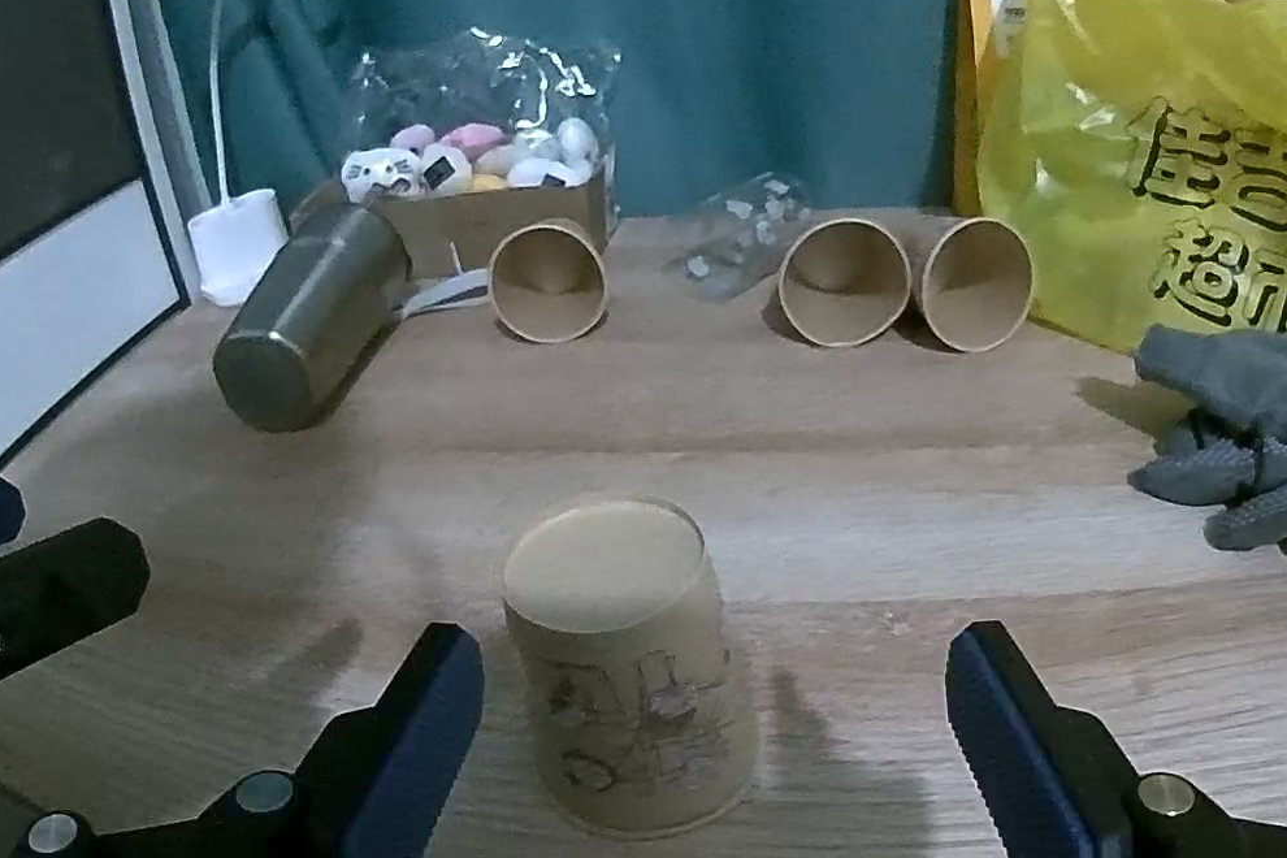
To get to the white desk lamp at pixel (x=238, y=247) in this view, which way must the yellow plastic bag at pixel (x=1234, y=181) slide, left or right?
Answer:
Left
What is the depth of the steel tumbler at pixel (x=311, y=337) relative to the white desk lamp at pixel (x=238, y=247), as seen from the camera: farther or closer?
Answer:
Closer
Is the brown paper cup at pixel (x=629, y=675) found to the left or right of the white desk lamp at pixel (x=238, y=247) in this wrist-cam image?
Answer:
Right
If the camera stays put, does the steel tumbler at pixel (x=311, y=337) need to go right or left to end up horizontally centred?
Answer:
Right
Is the brown paper cup at pixel (x=629, y=675) too broad to fit between fingers with a 4 inches opening?
Answer:
Nope
is the brown paper cup at pixel (x=629, y=675) down or up from the steel tumbler at pixel (x=311, y=337) in the photo? one word answer
Answer:
Down
The steel tumbler at pixel (x=311, y=337) is where the brown paper cup at pixel (x=629, y=675) needs to go. Does it have to move closer to the camera or farther from the camera?
Answer:
Farther
With the yellow plastic bag at pixel (x=1234, y=181) as the fixed target, is the steel tumbler at pixel (x=311, y=337) moved down or up in the image?
Answer:
Up
